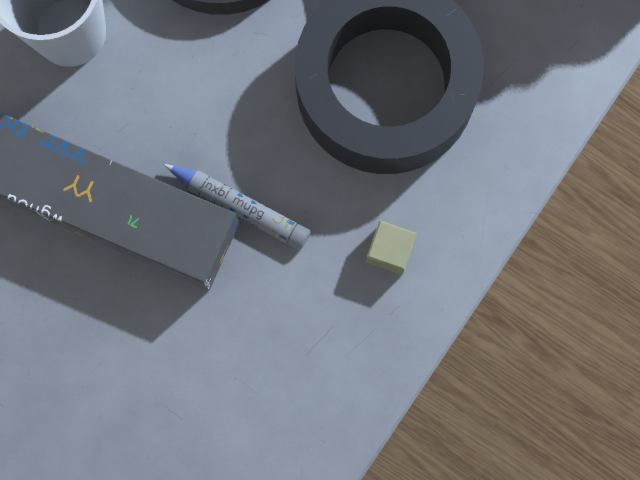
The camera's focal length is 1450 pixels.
Depth estimate for the block at (391, 247), please. Use centimetres. Format: JSON

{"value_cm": 89.4}

What's the distance from my viewpoint to the surface at (393, 225)? Use centimetres. Format: JSON

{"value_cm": 89.7}

How far is the marker at (242, 206) from where the picture was taken? Use centimetres. Format: JSON

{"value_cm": 90.9}

depth from camera for the surface at (199, 216)
Use centimetres. Format: JSON

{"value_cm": 88.4}

How much farther from the camera is the surface at (554, 415) than the surface at (14, 24)? Use centimetres. Format: JSON

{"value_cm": 87.6}

What's the camera depth reading for the surface at (331, 13)? Use centimetres. Format: JSON

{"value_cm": 89.3}

